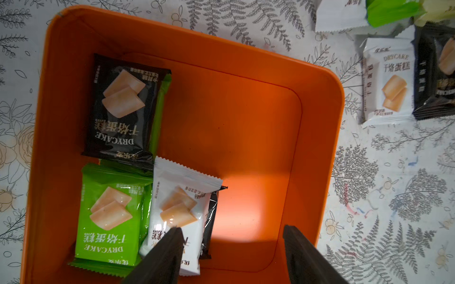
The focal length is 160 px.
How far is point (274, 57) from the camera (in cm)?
10.2
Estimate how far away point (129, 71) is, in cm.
11.8
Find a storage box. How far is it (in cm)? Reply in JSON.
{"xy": [252, 118], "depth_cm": 15.7}
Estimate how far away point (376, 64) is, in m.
0.154
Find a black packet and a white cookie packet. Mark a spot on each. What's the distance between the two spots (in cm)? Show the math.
Black packet: at (119, 125), depth: about 11.9 cm
White cookie packet: at (389, 57), depth: about 15.4 cm
Difference across the image: about 24.4 cm
Depth difference = 15.4 - 11.9 = 3.5 cm
Straight-line distance = sqrt(difference across the image^2 + depth difference^2) = sqrt(24.4^2 + 3.5^2) = 24.6 cm
